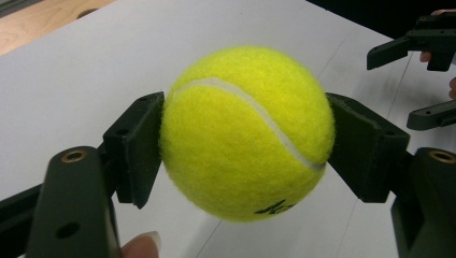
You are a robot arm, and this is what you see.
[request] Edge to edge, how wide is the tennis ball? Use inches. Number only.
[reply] 2.7
